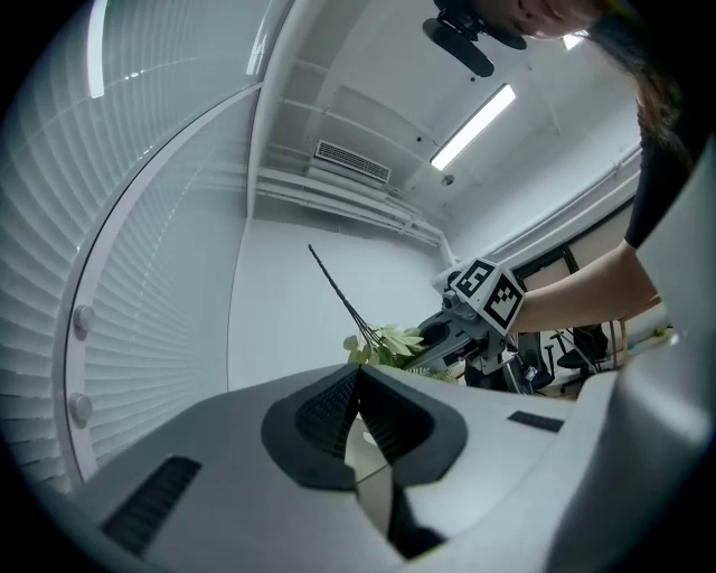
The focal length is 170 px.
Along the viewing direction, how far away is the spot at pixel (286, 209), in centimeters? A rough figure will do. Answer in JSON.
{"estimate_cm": 203}
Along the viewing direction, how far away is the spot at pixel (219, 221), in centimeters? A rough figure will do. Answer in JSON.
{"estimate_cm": 70}
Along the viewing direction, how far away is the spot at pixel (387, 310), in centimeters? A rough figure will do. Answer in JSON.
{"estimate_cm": 213}
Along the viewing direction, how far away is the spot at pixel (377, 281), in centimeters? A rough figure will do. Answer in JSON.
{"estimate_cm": 226}
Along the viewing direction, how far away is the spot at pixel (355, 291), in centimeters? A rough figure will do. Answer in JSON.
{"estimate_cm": 201}
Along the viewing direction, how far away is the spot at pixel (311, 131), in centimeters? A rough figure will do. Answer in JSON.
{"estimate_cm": 154}
